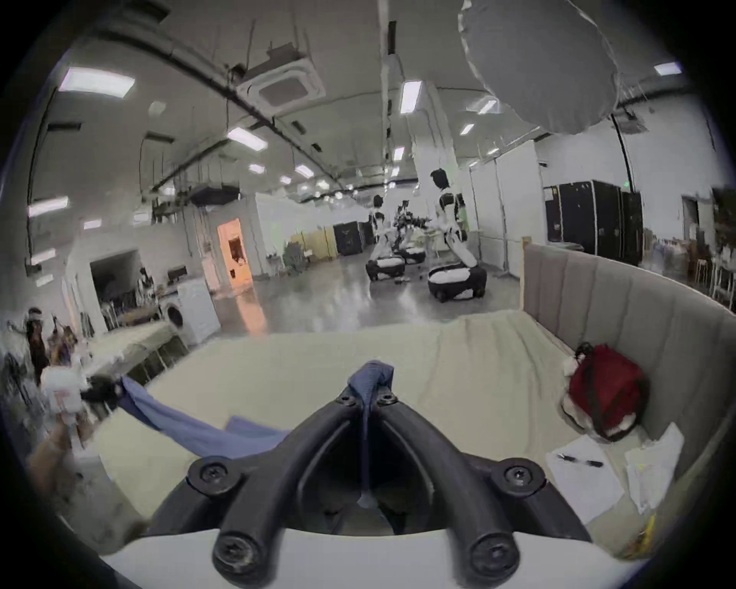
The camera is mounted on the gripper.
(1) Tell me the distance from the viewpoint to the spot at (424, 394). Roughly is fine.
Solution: 60 centimetres
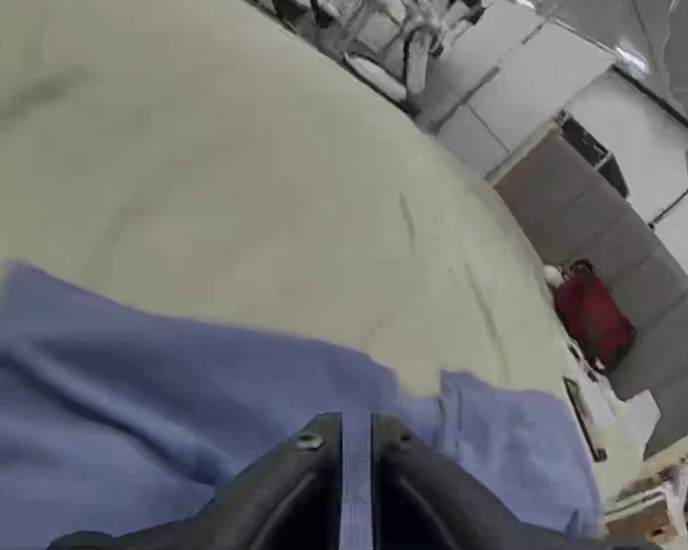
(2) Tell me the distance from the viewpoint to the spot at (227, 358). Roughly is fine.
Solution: 19 centimetres
